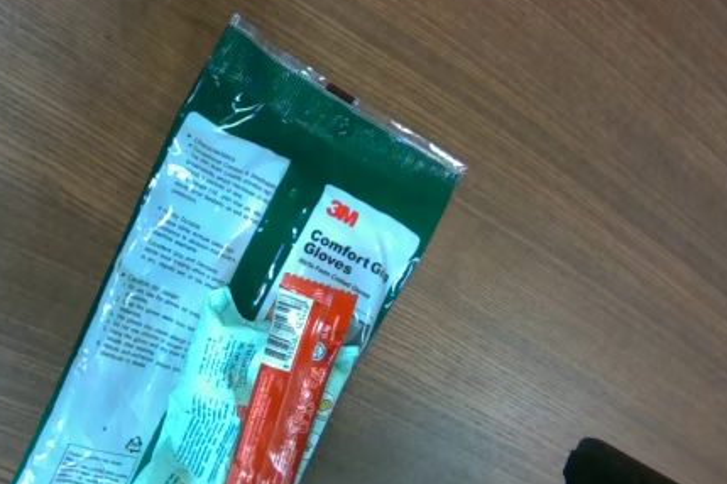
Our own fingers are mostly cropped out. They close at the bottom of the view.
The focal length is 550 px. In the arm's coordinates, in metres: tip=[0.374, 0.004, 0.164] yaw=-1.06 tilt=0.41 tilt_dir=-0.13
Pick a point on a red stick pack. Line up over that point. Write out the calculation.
Red stick pack: pixel (315, 305)
Where the gripper would land: (190, 310)
Gap right in the image ≈ 0.048 m
Gap up in the image ≈ 0.008 m
Image right, in the arm's axes = (cos(yaw), sin(yaw)) = (cos(-1.06), sin(-1.06)) = (0.489, -0.872)
Image up, in the arm's axes = (-sin(yaw), cos(yaw)) = (0.872, 0.489)
Move = gap right × image right + gap up × image up = 0.048 × (0.489, -0.872) + 0.008 × (0.872, 0.489) = (0.030, -0.038) m
New position = tip + move = (0.374, 0.004) + (0.030, -0.038) = (0.404, -0.034) m
Distance to move = √(0.030² + (-0.038)²) = 0.048 m
Already lined up (within 0.02 m)? 0.048 ≥ 0.02, so no
